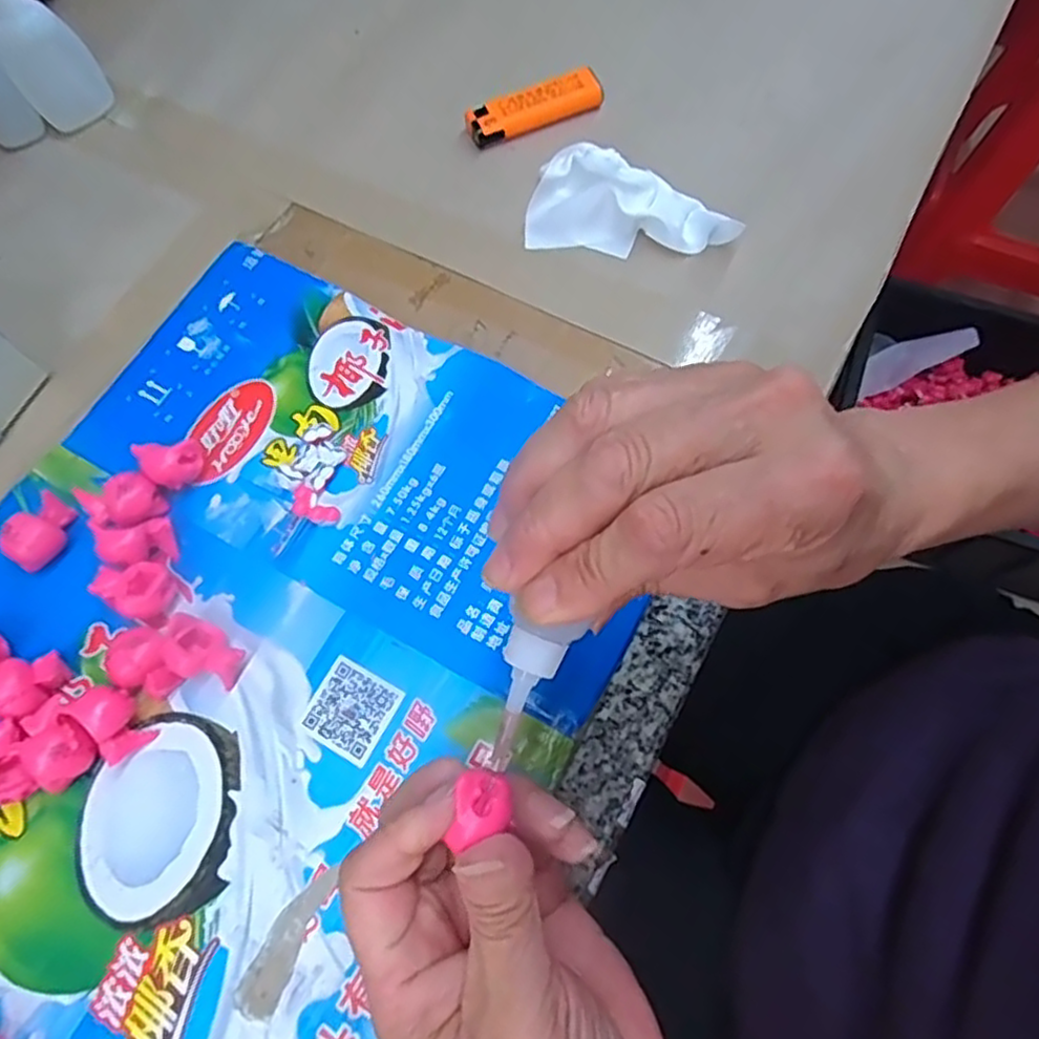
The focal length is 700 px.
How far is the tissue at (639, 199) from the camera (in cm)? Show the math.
Edge pixels: (528, 203), (744, 227)
Real size ~ 11.7 cm
Size in the image = sqrt((744 - 528)**2 + (227 - 203)**2) = 217 px
Depth = focal length * real size / size in the image = 700 * 11.7 / 217 = 37.7 cm
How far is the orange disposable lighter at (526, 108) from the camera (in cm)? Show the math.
Edge pixels: (467, 131), (600, 83)
Real size ~ 8.4 cm
Size in the image = sqrt((600 - 467)**2 + (131 - 83)**2) = 141 px
Depth = focal length * real size / size in the image = 700 * 8.4 / 141 = 41.7 cm
